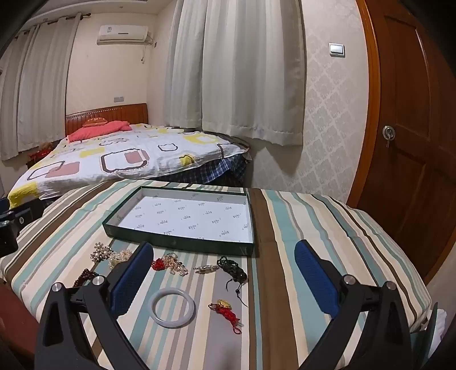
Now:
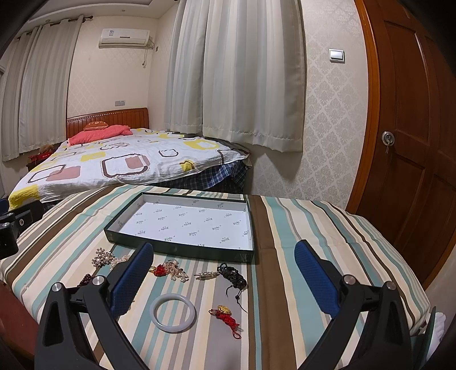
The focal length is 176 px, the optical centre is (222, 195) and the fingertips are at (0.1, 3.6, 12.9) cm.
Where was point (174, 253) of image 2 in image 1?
[173, 246]
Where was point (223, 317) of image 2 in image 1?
[223, 312]
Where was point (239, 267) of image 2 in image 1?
[239, 260]
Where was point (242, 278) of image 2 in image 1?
[242, 271]
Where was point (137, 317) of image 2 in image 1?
[135, 312]
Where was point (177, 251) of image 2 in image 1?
[176, 245]
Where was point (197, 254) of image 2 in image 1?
[196, 248]
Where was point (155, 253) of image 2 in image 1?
[154, 248]
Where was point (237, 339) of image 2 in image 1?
[237, 334]
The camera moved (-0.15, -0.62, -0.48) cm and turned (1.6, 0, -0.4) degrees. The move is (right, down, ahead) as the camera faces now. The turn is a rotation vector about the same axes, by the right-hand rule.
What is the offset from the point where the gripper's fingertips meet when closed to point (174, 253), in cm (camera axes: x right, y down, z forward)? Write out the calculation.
Same point in image 1: (173, 246)
Lens distortion: small
With the camera's turn undone = (173, 246) rotated by (-1.6, 0, 0.4) degrees = (172, 251)
Shift in x = 172 − 174 = -2 px, too small to triangulate
Estimated depth ≈ 33.0 cm
Right of the camera ≈ -9.7 cm
Down from the camera ≈ 11.6 cm
From the fingertips = (right, down, depth) − fingertips = (-9.7, 11.6, 33.0) − (0.1, 3.6, 12.9) = (-9.8, 8.0, 20.1) cm
Between the fingers? no
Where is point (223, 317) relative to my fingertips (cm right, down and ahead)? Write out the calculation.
Same point in image 1: (223, 312)
Lens distortion: too large to triangulate
Estimated depth ≈ 21.4 cm
Right of the camera ≈ 0.1 cm
Down from the camera ≈ 18.2 cm
From the fingertips = (right, down, depth) − fingertips = (0.1, 18.2, 21.4) − (0.1, 3.6, 12.9) = (0.0, 14.6, 8.5) cm
Between the fingers? no
